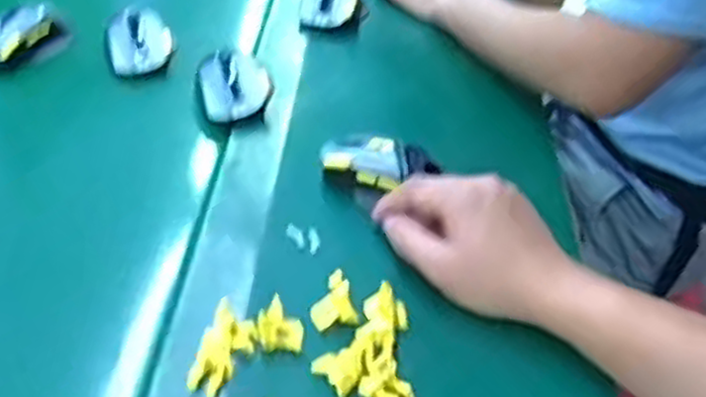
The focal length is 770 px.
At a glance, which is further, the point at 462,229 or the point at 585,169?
the point at 585,169

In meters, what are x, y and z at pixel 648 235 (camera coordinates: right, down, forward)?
(0.316, 0.038, 0.851)

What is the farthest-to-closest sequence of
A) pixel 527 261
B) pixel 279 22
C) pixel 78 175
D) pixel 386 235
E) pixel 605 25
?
pixel 279 22 → pixel 78 175 → pixel 605 25 → pixel 386 235 → pixel 527 261

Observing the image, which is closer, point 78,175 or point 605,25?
point 605,25

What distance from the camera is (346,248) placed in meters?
0.59

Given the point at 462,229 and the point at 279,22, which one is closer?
the point at 462,229

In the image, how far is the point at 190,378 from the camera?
48.2 centimetres

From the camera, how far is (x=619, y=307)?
1.669ft

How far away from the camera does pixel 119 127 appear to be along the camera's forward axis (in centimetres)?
77.8

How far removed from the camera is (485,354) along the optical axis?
522 mm

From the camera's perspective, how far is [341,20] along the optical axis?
0.82m

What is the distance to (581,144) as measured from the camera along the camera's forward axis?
86.0 cm

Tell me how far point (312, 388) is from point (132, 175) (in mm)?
381

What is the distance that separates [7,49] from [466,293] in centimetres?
50.1

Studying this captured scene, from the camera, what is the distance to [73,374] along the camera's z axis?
73.7cm

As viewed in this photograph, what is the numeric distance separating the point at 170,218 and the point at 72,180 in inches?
4.19

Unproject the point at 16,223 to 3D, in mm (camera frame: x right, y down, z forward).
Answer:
(-334, 25, 744)

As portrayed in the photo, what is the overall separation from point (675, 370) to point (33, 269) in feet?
1.89

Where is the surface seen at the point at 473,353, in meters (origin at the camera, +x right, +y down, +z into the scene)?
(0.079, 0.103, 0.522)

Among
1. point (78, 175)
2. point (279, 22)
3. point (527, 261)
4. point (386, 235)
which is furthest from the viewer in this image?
point (279, 22)

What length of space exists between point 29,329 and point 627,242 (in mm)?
627

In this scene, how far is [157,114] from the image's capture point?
78.0 cm

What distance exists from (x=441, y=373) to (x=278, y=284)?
141 mm
